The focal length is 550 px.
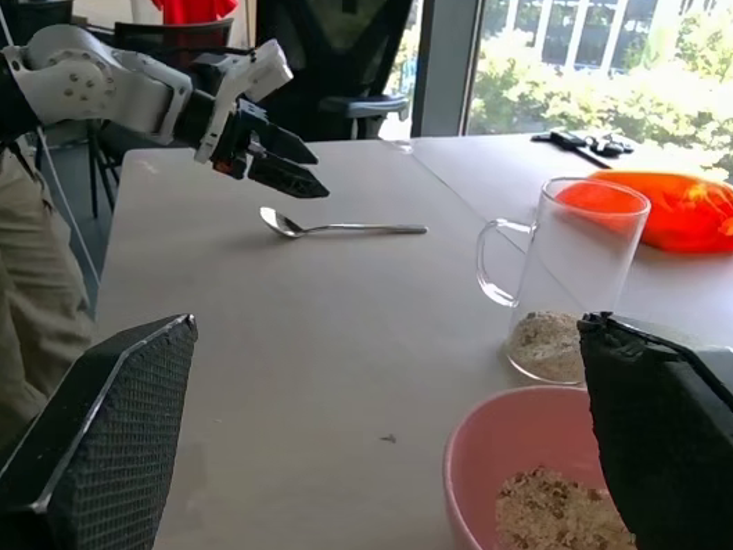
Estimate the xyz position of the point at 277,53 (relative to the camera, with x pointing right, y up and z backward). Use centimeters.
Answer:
(-7.1, 17.8, -44.4)

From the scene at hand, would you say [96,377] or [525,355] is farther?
[525,355]

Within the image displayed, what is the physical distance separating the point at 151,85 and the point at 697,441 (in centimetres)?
43.5

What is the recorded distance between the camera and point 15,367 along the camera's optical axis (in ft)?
2.535

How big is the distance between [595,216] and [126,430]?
33.9 centimetres

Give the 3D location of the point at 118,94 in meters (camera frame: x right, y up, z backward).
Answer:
(-0.189, 0.137, -0.412)

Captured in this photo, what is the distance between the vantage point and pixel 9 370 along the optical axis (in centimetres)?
76.5

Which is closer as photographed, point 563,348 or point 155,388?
point 155,388

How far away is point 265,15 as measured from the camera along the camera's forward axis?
41.08 inches

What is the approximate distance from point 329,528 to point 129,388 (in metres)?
0.231

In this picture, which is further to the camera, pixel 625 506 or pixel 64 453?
pixel 625 506

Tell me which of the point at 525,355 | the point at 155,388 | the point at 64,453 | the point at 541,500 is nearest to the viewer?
the point at 64,453

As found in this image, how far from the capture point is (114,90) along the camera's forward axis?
409 millimetres

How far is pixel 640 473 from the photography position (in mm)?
79

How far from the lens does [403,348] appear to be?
0.410 m

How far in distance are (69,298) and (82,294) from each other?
1.07 inches

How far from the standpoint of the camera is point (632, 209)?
372 millimetres

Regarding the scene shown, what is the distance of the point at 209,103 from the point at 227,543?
1.073 ft

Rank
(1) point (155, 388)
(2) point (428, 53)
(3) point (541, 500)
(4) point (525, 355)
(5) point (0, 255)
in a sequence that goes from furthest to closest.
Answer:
1. (2) point (428, 53)
2. (5) point (0, 255)
3. (4) point (525, 355)
4. (3) point (541, 500)
5. (1) point (155, 388)

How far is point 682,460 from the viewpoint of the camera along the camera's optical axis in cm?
7.0

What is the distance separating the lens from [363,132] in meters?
1.004

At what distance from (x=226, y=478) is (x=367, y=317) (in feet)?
0.594

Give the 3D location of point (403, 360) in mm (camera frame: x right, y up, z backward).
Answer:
(27, -63, -397)
